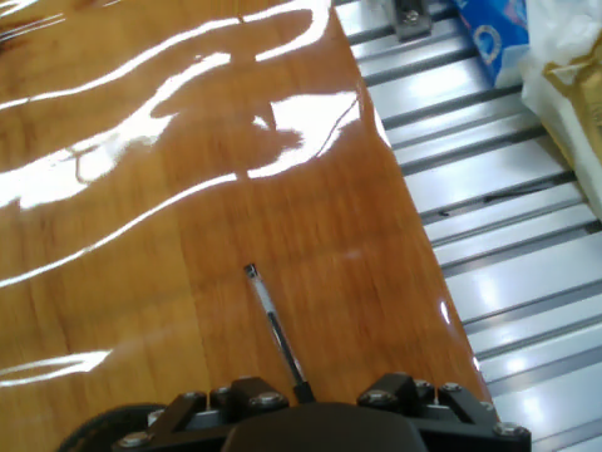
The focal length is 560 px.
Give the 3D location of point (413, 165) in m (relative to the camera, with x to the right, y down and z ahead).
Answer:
(0.082, -0.045, 0.409)

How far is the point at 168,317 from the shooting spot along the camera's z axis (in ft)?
1.249

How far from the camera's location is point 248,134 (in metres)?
0.424

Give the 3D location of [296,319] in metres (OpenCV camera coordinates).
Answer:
(-0.003, 0.062, 0.374)

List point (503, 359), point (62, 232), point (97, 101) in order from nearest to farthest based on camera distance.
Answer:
1. point (503, 359)
2. point (62, 232)
3. point (97, 101)

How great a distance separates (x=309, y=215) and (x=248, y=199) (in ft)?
0.148

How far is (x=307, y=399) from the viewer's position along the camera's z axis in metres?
0.351

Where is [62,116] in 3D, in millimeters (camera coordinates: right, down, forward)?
(-179, -83, 439)

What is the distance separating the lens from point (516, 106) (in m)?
0.420

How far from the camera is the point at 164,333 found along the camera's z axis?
0.377 metres

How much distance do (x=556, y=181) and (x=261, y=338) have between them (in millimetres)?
236

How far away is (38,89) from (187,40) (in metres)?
0.119

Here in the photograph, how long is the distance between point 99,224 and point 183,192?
0.061 meters

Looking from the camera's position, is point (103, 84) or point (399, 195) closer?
point (399, 195)

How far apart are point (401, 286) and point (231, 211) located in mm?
130

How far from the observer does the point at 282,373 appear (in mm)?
363

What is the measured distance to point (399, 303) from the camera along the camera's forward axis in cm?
37.3

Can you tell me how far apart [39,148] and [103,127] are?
48 mm

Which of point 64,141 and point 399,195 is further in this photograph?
point 64,141

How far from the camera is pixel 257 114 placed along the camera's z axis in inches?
16.92

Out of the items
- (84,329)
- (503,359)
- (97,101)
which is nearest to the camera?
(503,359)

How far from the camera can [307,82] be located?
437 millimetres

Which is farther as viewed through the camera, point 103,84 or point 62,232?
point 103,84
